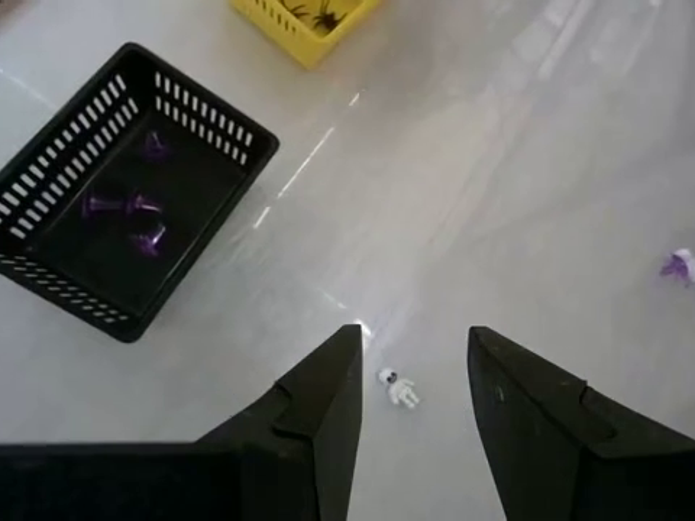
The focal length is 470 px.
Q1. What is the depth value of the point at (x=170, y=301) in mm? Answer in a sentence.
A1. I'd estimate 323 mm.

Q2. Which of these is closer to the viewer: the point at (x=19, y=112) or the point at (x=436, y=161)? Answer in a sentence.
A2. It looks like the point at (x=19, y=112) is nearer.

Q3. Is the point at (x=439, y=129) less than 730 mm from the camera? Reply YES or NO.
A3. YES

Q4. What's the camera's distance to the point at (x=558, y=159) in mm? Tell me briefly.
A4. Roughly 427 mm.

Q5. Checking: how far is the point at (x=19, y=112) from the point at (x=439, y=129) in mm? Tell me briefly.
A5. Around 310 mm.

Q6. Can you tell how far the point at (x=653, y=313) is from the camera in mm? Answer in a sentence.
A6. I'd say 418 mm.

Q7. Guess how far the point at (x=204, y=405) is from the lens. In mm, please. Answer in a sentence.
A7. The depth is 315 mm.

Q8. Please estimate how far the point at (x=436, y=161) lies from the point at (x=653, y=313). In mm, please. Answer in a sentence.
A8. That's roughly 249 mm.

